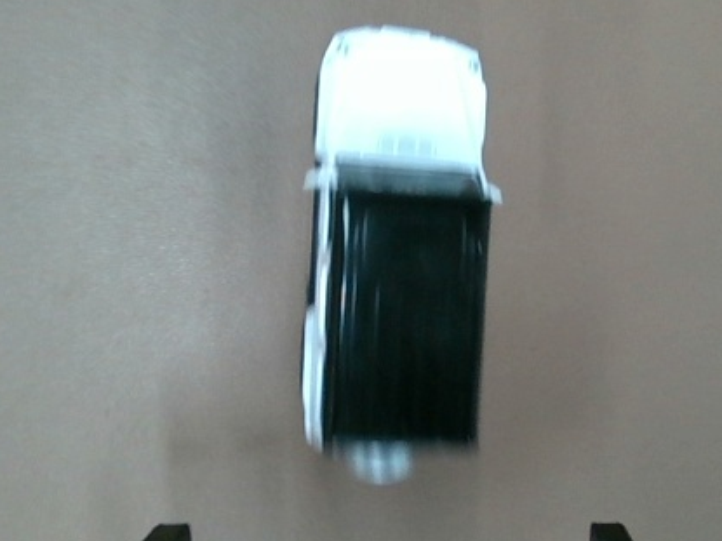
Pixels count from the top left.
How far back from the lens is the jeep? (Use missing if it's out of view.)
~143 mm
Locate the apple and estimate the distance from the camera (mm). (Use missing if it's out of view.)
missing
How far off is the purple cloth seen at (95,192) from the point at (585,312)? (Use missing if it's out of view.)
missing
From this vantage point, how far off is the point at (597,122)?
~223 mm
